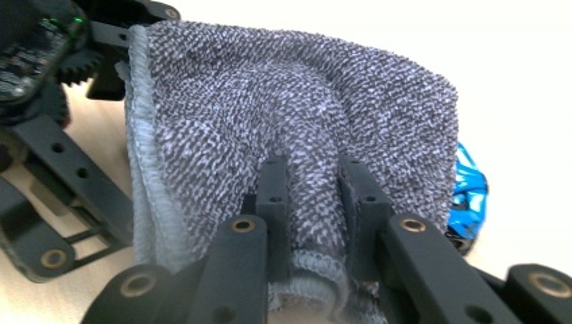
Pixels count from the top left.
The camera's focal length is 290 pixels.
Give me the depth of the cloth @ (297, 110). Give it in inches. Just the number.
3.9
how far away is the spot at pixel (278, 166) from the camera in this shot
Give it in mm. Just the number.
83
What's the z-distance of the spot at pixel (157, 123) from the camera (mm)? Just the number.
88
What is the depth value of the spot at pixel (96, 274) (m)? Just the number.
0.132
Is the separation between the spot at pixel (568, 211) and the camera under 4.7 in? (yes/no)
No
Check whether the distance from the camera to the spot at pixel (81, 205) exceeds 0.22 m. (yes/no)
No
